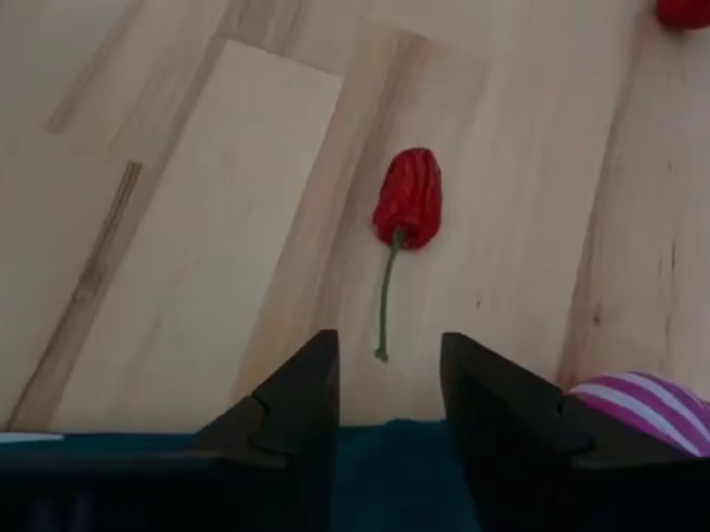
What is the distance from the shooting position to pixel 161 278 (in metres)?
0.147

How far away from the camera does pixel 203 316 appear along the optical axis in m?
0.146

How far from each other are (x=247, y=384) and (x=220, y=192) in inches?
2.34

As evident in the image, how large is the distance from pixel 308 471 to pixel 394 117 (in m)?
0.127

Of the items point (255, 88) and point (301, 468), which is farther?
point (255, 88)

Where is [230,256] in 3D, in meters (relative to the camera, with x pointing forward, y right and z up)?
(0.151, -0.038, 0.003)

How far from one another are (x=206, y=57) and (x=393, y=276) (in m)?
0.095

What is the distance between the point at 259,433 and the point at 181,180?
0.362 feet

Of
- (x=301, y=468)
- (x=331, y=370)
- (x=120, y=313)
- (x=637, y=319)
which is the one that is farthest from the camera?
(x=637, y=319)

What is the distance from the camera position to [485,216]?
164mm

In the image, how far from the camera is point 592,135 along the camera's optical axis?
0.576 ft

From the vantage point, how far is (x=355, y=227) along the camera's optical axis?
0.158 meters

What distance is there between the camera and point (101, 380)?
0.455 ft

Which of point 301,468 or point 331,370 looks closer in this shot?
point 301,468

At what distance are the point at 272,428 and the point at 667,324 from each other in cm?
15.2

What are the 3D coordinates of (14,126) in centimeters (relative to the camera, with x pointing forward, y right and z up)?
(15.0, -10.5, 4.3)

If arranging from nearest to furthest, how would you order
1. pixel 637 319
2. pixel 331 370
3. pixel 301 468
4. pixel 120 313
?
pixel 301 468 < pixel 331 370 < pixel 120 313 < pixel 637 319

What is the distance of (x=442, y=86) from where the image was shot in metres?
0.172

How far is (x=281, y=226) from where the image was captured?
0.508 feet

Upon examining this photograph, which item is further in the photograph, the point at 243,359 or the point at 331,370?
the point at 243,359

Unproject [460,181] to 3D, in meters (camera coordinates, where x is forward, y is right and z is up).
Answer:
(0.166, 0.035, 0.028)

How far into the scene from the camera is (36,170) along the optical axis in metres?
0.148

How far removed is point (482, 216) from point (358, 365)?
63mm
